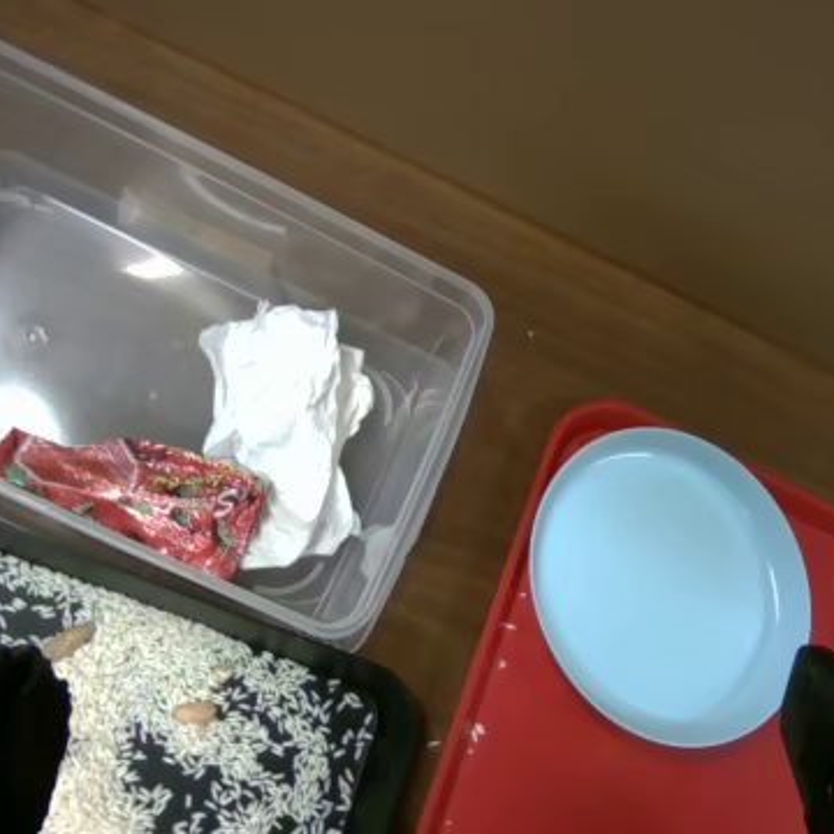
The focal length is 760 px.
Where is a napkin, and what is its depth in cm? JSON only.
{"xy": [281, 406], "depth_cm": 39.0}
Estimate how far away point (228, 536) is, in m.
0.375
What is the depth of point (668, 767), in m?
0.423
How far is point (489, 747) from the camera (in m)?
0.401
